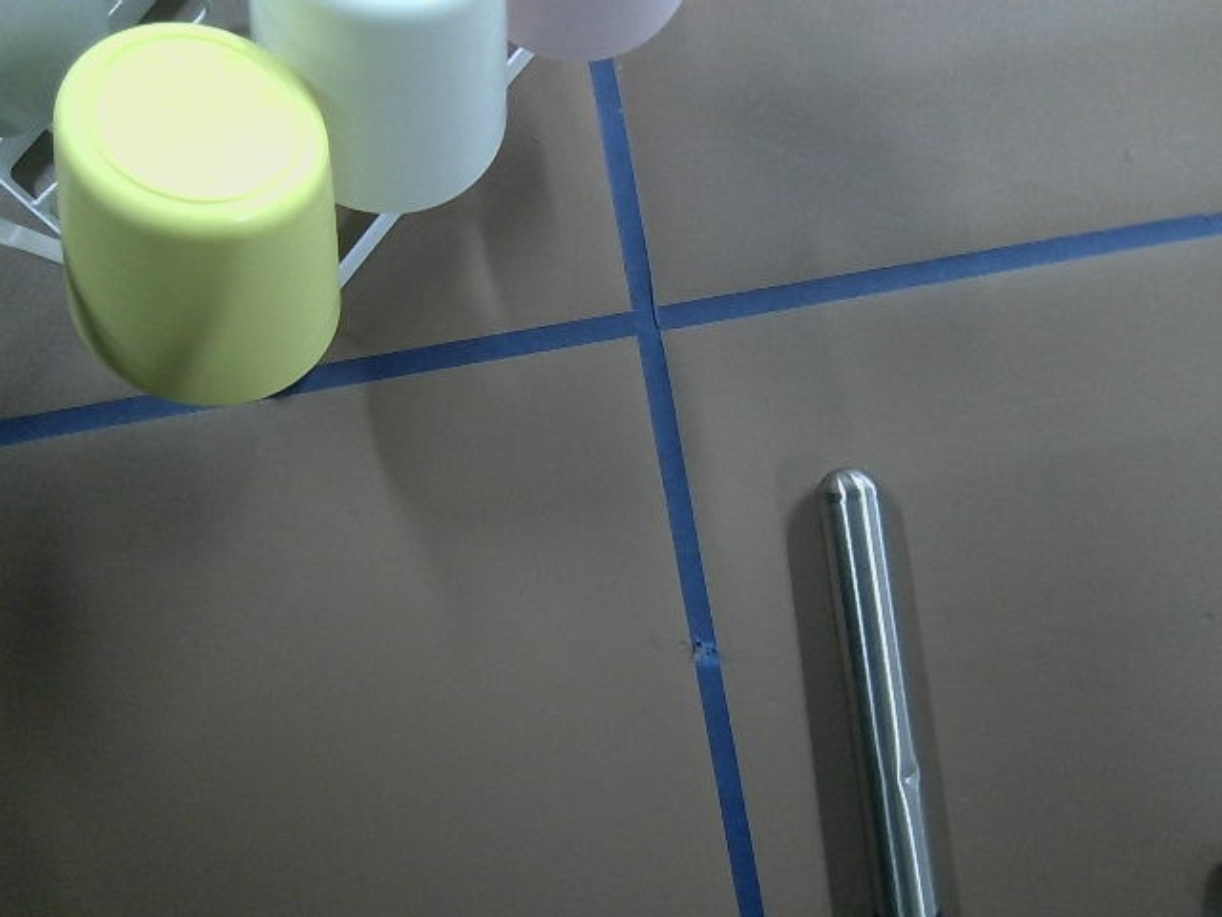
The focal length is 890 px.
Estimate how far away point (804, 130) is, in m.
0.352
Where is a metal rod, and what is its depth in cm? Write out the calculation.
Position in the image: (850, 495)
Opposite edges: (857, 697), (905, 691)
Span in pixels = sqrt((905 - 857)^2 + (697 - 691)^2) = 48 px
Real span: about 1.8 cm
Depth = focal length * real span / span in pixels = 890 * 1.8 / 48 = 33.4 cm
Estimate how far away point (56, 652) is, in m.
0.344
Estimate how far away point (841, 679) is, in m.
0.354
